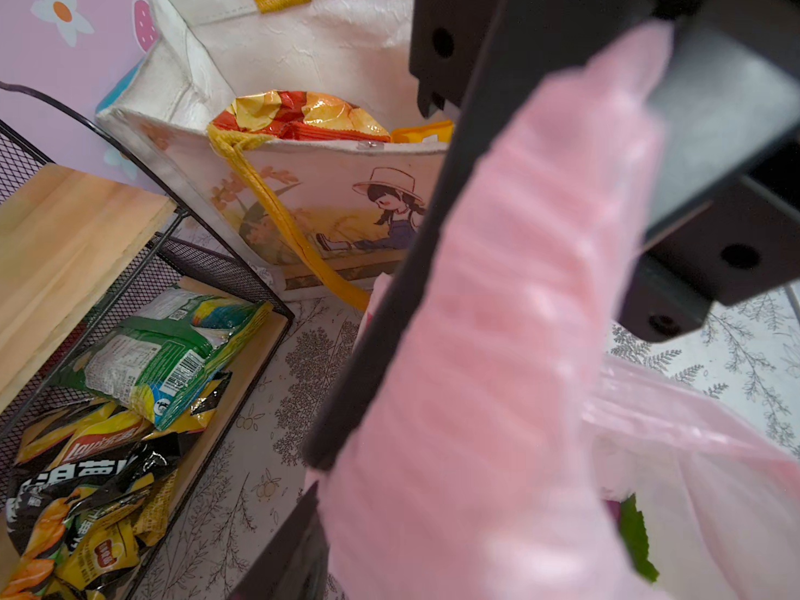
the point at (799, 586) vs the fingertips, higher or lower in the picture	lower
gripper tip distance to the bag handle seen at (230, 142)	186 mm
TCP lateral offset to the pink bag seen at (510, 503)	12 mm right
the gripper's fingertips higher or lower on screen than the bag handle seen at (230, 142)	lower
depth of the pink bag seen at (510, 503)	47 mm
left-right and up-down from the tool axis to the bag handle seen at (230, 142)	99 mm left; 66 mm up
